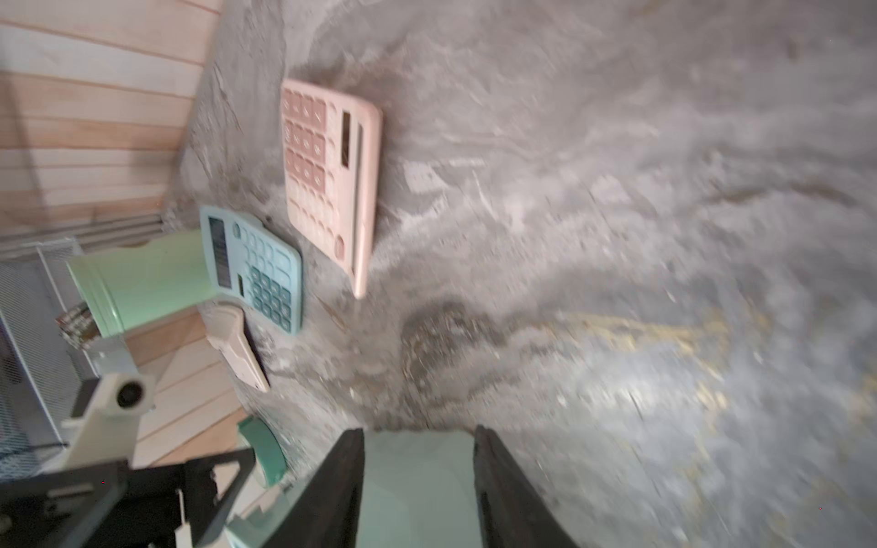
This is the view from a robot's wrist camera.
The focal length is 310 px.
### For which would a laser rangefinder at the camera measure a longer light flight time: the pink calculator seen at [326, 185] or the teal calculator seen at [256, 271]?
the teal calculator

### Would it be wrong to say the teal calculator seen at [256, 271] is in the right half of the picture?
yes

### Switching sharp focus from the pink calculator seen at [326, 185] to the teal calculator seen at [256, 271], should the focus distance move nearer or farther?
farther

